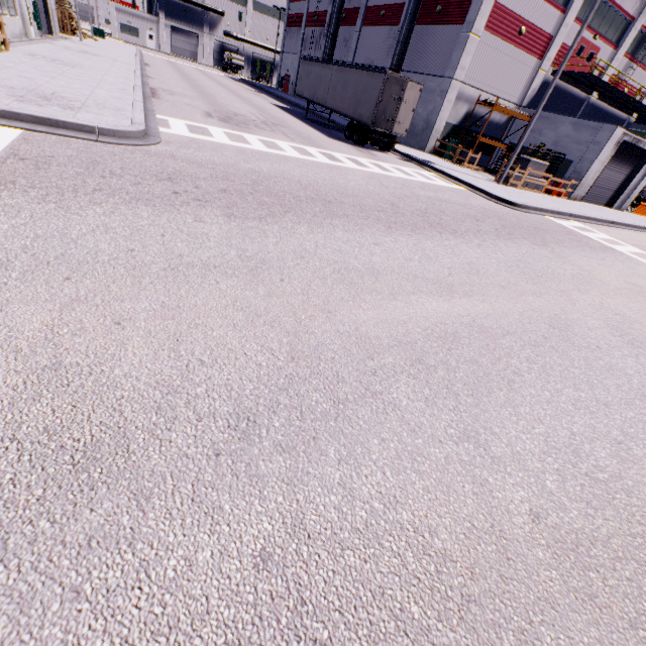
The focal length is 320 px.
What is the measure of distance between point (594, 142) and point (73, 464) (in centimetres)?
3202

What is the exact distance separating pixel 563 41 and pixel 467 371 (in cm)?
3492

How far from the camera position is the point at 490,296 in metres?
6.27

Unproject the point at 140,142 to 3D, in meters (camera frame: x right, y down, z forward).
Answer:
(-4.79, -4.74, 8.50)

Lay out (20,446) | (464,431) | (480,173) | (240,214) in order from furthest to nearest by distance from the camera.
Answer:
(480,173), (240,214), (464,431), (20,446)

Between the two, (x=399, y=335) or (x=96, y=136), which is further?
(x=96, y=136)

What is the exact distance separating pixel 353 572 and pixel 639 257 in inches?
712

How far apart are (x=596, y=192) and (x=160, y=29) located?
7856cm

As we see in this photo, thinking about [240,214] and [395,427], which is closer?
[395,427]

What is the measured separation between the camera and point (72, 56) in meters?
18.7

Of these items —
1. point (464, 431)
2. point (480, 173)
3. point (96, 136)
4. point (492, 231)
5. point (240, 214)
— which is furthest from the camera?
point (480, 173)

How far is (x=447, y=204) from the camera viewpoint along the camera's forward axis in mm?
12578

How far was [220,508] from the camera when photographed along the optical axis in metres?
2.17

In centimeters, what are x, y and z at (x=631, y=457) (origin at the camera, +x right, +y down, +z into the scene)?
(342, 149, 358)

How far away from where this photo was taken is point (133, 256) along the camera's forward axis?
169 inches

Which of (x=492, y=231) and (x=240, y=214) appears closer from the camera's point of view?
(x=240, y=214)

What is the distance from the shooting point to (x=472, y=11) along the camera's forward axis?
2147 cm

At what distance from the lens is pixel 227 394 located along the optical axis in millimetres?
2918

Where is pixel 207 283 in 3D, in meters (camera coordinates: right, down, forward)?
(-1.52, -0.52, 4.24)

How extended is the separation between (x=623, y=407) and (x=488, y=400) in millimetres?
2206

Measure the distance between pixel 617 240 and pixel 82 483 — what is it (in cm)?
2181

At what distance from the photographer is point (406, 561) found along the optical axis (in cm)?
219

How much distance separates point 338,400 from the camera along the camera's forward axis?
10.5 ft
